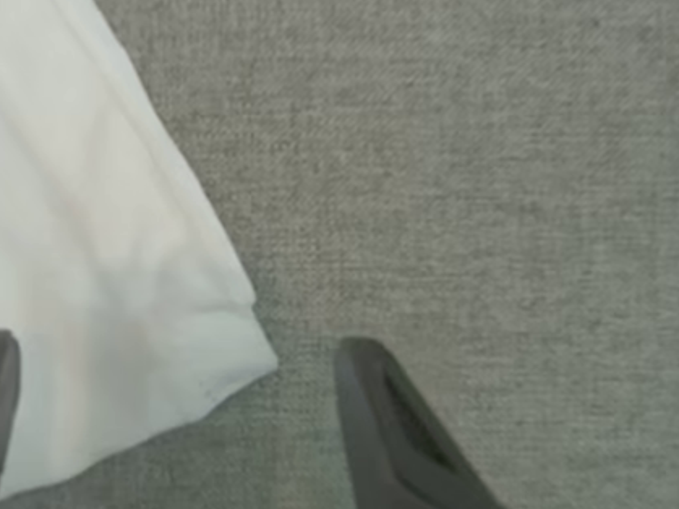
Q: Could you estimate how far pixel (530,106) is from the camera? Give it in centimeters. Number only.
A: 13.9
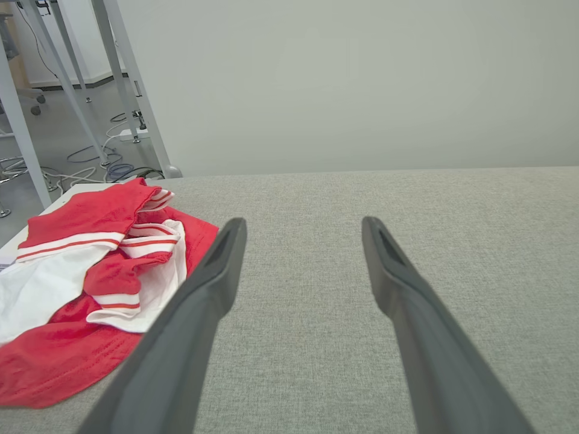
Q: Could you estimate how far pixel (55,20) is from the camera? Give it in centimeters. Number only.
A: 194.3
